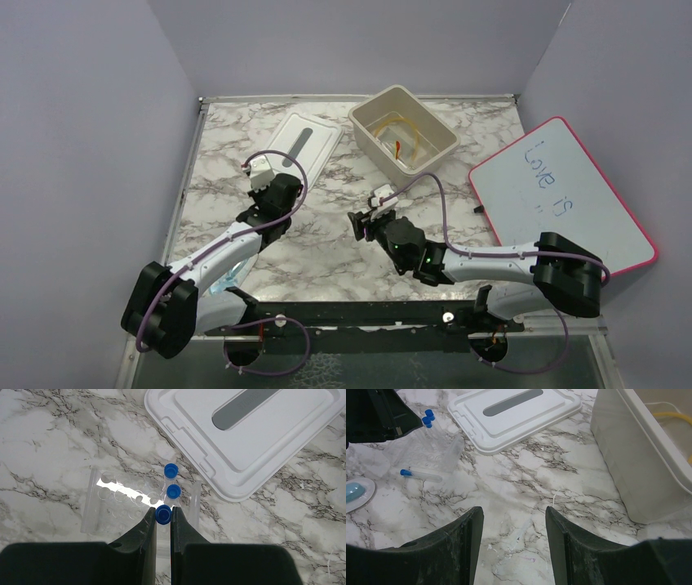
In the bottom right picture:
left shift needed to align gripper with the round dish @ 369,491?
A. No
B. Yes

B

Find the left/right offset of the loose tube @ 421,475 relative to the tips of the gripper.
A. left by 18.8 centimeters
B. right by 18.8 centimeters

A

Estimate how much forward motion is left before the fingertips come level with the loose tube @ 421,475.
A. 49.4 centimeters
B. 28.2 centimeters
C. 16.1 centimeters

C

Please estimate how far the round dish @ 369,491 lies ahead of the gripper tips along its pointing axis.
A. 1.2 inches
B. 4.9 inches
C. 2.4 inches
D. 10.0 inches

B

